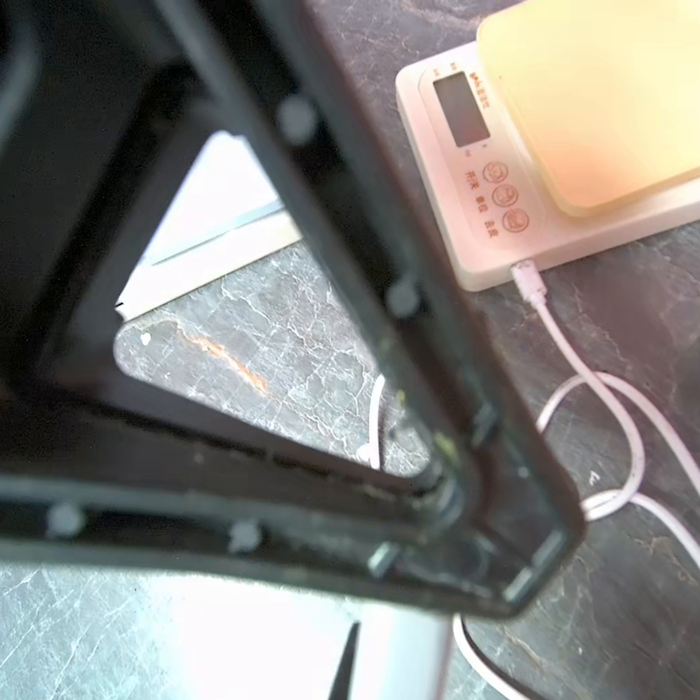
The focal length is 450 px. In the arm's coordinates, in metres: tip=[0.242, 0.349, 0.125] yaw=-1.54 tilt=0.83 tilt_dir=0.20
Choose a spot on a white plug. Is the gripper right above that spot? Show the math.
White plug: pixel (401, 670)
Going straight down, the gripper lands at: (415, 613)
Offset right in the picture: about 0.010 m (measured parallel to the ground, though from here the point appears left of the landing spot)
Offset up in the picture: about 0.003 m
Picture right, in the arm's axes = (cos(yaw), sin(yaw)) = (cos(-1.54), sin(-1.54)) = (0.031, -1.000)
Picture up, in the arm's axes = (-sin(yaw), cos(yaw)) = (1.000, 0.031)
Move = offset right * picture right + offset up * picture up = 0.010 * (0.031, -1.000) + 0.003 * (1.000, 0.031) = (0.003, -0.010) m
New position = tip + move = (0.242, 0.349) + (0.003, -0.010) = (0.245, 0.339) m
Distance to move = sqrt(0.003^2 + (-0.010)^2) = 0.010 m
Lined up (within 0.02 m)? 0.010 < 0.02, so yes
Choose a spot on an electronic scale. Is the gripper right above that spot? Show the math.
Electronic scale: pixel (610, 138)
Going straight down, the gripper lands at: (415, 613)
Offset right in the picture: about 0.099 m
Offset up in the picture: about 0.194 m
Picture right, in the arm's axes = (cos(yaw), sin(yaw)) = (cos(-1.54), sin(-1.54)) = (0.031, -1.000)
Picture up, in the arm's axes = (-sin(yaw), cos(yaw)) = (1.000, 0.031)
Move = offset right * picture right + offset up * picture up = 0.099 * (0.031, -1.000) + 0.194 * (1.000, 0.031) = (0.197, -0.093) m
New position = tip + move = (0.242, 0.349) + (0.197, -0.093) = (0.439, 0.256) m
Distance to move = sqrt(0.197^2 + (-0.093)^2) = 0.218 m
Lined up (within 0.02 m)? 0.218 >= 0.02, so no
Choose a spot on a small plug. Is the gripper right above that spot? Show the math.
Small plug: pixel (525, 273)
Going straight down, the gripper lands at: (415, 613)
Offset right in the picture: about 0.057 m
Offset up in the picture: about 0.140 m
Picture right, in the arm's axes = (cos(yaw), sin(yaw)) = (cos(-1.54), sin(-1.54)) = (0.031, -1.000)
Picture up, in the arm's axes = (-sin(yaw), cos(yaw)) = (1.000, 0.031)
Move = offset right * picture right + offset up * picture up = 0.057 * (0.031, -1.000) + 0.140 * (1.000, 0.031) = (0.142, -0.053) m
New position = tip + move = (0.242, 0.349) + (0.142, -0.053) = (0.384, 0.296) m
Distance to move = sqrt(0.142^2 + (-0.053)^2) = 0.152 m
Lined up (within 0.02 m)? 0.152 >= 0.02, so no
